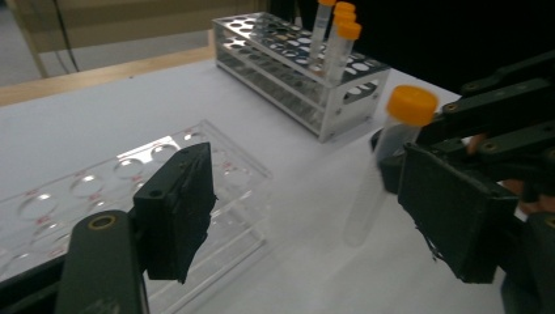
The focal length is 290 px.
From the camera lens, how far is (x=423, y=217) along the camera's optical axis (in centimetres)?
8.7

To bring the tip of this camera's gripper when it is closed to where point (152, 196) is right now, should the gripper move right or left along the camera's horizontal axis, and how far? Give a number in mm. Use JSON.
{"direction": "left", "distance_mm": 41}

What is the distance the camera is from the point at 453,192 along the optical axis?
2.93 inches

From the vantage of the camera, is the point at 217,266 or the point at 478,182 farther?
the point at 217,266

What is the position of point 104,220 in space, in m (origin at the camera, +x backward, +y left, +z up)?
(-0.070, 0.043, -0.016)

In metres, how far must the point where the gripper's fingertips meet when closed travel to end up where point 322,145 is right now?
0.22

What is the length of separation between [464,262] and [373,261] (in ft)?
0.54

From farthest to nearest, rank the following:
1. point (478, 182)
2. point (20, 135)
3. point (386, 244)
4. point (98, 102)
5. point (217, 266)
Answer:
point (98, 102) > point (20, 135) > point (386, 244) > point (217, 266) > point (478, 182)

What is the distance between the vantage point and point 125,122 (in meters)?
0.33

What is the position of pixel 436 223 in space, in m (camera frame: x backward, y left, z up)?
(-0.080, -0.045, -0.019)

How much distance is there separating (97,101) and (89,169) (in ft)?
0.75

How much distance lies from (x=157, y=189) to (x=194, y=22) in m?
1.74

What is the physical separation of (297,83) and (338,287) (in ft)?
0.76

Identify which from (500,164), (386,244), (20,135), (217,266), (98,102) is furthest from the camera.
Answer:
(98,102)

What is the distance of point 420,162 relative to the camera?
0.289 ft

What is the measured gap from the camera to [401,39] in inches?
42.11

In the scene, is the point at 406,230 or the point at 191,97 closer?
the point at 406,230

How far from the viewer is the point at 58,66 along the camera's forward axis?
1320mm

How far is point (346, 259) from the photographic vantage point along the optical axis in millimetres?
221

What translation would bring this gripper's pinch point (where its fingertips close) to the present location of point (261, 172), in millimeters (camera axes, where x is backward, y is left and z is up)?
(-71, 20, -8)

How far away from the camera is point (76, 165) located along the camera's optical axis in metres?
0.27

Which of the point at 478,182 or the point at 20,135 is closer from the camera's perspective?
the point at 478,182

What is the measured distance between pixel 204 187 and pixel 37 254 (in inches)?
3.96

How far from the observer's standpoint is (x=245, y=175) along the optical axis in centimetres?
18.2

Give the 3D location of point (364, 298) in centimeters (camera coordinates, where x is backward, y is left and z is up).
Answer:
(-19.9, -6.1, -10.0)

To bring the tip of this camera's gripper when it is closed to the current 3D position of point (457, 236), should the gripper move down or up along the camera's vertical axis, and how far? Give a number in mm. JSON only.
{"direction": "down", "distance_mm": 18}

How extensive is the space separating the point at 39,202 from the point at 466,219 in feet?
0.64
